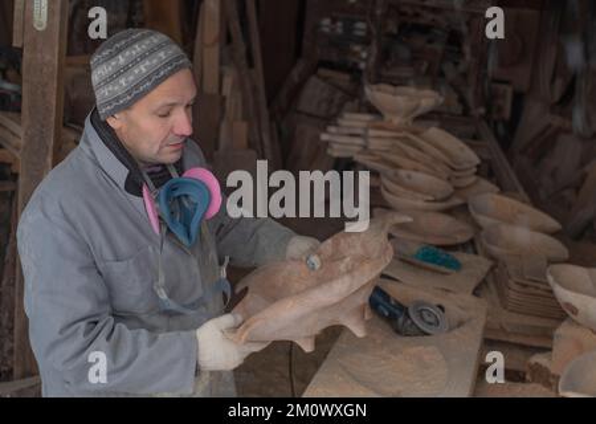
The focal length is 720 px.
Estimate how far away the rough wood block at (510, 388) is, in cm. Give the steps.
Opposite edges: (474, 391), (553, 391)
Actual size ≈ 20.0 cm
Size in pixels = 553 − 474 = 79 px
Depth = focal length × actual size / size in pixels = 720 × 20.0 / 79 = 182.3 cm
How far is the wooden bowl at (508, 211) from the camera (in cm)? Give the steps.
Opposite edges: (469, 212), (557, 221)
Actual size ≈ 35.9 cm
Size in pixels = √((557 − 469)² + (221 − 212)²) = 88 px
Depth = focal length × actual size / size in pixels = 720 × 35.9 / 88 = 293.7 cm
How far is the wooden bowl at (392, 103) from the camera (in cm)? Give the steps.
Opposite edges: (365, 94), (420, 102)
Actual size ≈ 29.2 cm
Size in pixels = √((420 − 365)² + (102 − 94)²) = 56 px
Depth = focal length × actual size / size in pixels = 720 × 29.2 / 56 = 375.4 cm
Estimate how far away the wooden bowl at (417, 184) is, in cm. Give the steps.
Opposite edges: (386, 171), (451, 195)
Actual size ≈ 30.2 cm
Size in pixels = √((451 − 386)² + (195 − 171)²) = 69 px
Depth = focal length × actual size / size in pixels = 720 × 30.2 / 69 = 315.1 cm
